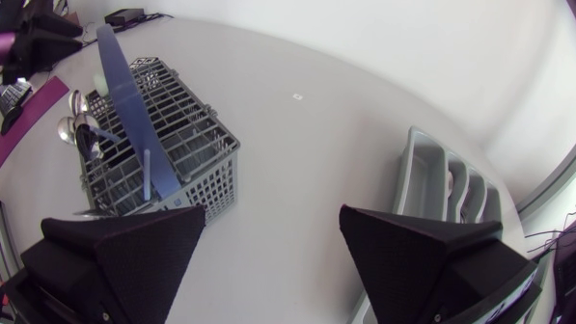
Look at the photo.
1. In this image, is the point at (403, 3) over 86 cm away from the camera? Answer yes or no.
No
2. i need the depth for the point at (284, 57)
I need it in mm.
552
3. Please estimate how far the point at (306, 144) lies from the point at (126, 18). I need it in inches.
38.4
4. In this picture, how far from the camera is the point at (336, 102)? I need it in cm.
45.8
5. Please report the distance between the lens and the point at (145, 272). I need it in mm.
50
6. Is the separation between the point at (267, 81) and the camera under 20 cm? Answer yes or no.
No
